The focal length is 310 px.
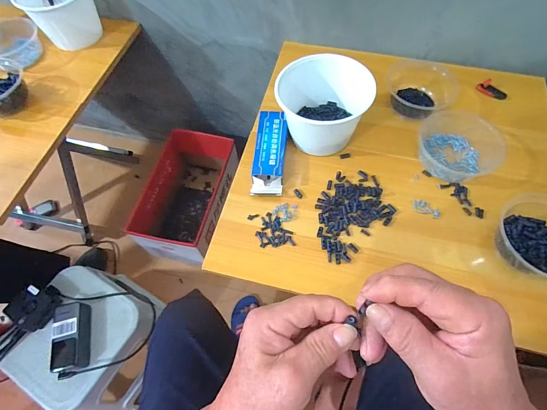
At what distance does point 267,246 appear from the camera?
523 millimetres

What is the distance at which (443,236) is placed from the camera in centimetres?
51.5

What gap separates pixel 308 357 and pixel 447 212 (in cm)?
42.5

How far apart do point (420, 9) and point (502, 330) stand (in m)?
0.666

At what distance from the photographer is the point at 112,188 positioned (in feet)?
3.697

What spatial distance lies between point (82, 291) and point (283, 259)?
538 mm

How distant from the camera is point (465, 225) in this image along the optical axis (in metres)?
0.524

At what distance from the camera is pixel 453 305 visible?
0.630ft

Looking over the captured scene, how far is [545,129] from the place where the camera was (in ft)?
1.962

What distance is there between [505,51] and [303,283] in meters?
0.642

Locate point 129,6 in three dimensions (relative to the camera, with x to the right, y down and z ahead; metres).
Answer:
(-0.362, -0.498, 0.784)

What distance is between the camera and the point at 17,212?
1070mm

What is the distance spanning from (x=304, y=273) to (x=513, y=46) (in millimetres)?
636

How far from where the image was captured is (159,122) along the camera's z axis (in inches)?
47.35

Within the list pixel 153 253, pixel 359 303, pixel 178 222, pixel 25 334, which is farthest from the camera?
pixel 178 222

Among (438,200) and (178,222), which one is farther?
(178,222)

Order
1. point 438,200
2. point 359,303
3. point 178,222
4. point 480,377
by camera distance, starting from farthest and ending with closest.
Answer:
point 178,222
point 438,200
point 359,303
point 480,377

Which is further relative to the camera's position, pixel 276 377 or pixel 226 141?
pixel 226 141

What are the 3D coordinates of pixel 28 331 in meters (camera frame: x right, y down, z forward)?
(-0.532, 0.273, 0.676)

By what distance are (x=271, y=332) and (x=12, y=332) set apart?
75.1 centimetres

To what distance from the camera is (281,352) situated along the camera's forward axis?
219 mm

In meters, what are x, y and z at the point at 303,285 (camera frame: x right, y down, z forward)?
(0.047, 0.125, 0.485)

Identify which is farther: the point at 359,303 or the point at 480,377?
the point at 359,303
